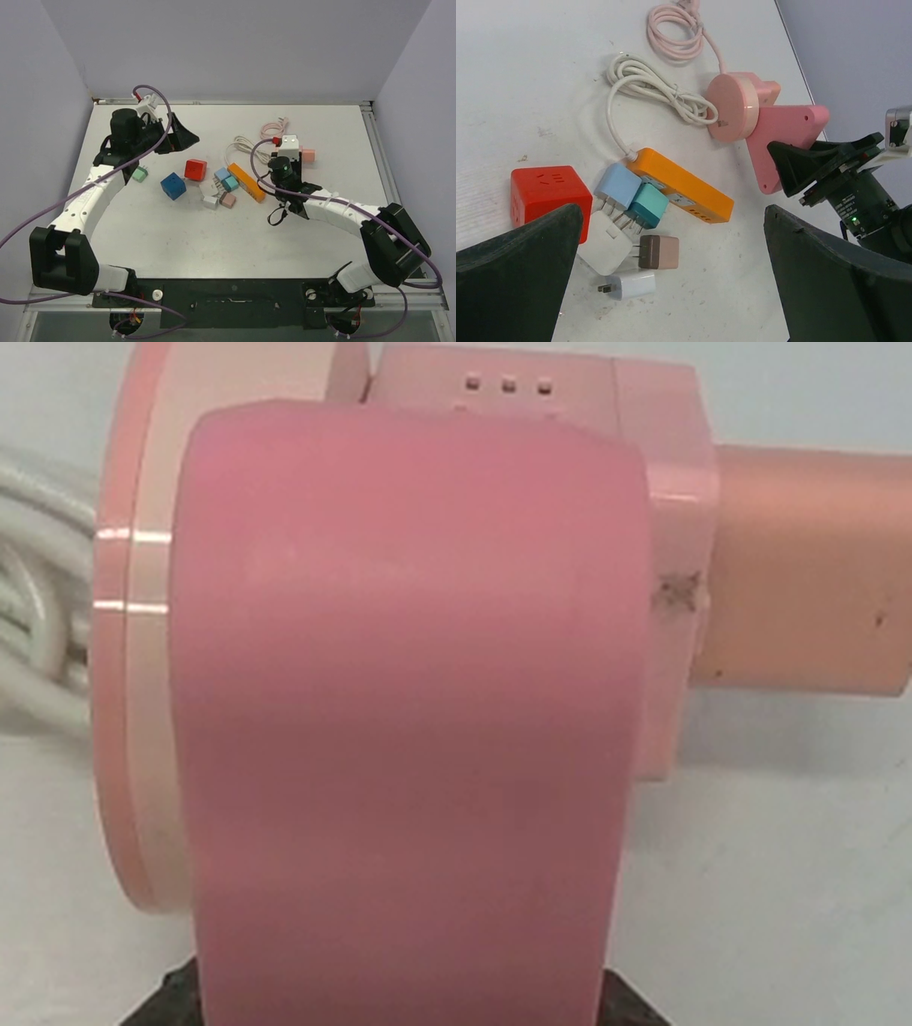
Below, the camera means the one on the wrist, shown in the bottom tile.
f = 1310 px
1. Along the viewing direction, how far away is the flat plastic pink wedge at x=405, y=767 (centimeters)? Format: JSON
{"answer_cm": 8.1}
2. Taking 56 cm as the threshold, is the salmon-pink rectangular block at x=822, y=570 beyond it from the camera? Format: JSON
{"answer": false}
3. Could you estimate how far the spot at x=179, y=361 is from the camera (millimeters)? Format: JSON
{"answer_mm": 186}
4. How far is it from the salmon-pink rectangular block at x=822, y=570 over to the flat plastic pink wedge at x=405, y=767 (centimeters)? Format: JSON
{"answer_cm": 15.8}
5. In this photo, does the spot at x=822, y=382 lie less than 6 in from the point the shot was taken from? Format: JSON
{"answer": false}
